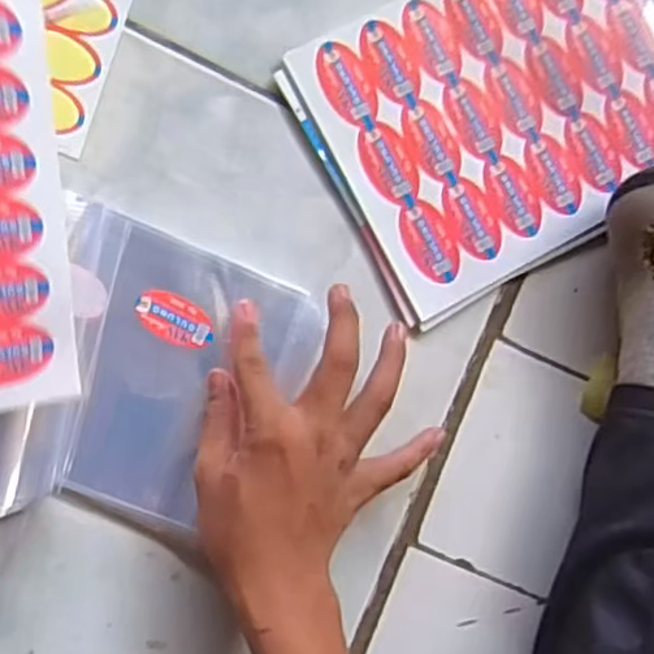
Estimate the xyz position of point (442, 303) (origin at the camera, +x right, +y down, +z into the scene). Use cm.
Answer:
(6.7, -1.2, 48.9)

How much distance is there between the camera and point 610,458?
465 millimetres

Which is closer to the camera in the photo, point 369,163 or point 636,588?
point 636,588

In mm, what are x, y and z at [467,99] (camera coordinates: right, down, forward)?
(82, -136, 508)

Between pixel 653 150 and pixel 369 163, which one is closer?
pixel 369 163

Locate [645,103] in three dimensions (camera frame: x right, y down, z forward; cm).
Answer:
(19.6, -13.8, 54.0)

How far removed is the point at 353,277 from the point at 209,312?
8.9cm

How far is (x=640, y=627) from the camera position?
422 mm

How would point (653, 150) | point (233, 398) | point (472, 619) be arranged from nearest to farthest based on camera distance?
point (233, 398)
point (472, 619)
point (653, 150)

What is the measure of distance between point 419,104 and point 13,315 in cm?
27.2

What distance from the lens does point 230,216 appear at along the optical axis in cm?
47.1

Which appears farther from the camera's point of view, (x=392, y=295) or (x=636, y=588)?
(x=392, y=295)

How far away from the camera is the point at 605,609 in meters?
0.44

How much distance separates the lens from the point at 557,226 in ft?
1.68

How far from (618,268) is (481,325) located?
0.08 meters

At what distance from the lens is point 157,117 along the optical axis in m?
0.47

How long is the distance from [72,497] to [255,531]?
4.47 inches

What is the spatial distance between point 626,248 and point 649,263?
0.055 ft

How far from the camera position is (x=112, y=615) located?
0.43 meters

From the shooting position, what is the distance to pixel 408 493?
0.48m

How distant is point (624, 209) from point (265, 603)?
0.986ft

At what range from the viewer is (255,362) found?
16.87 inches

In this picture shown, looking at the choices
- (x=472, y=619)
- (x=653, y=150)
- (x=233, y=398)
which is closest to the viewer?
(x=233, y=398)
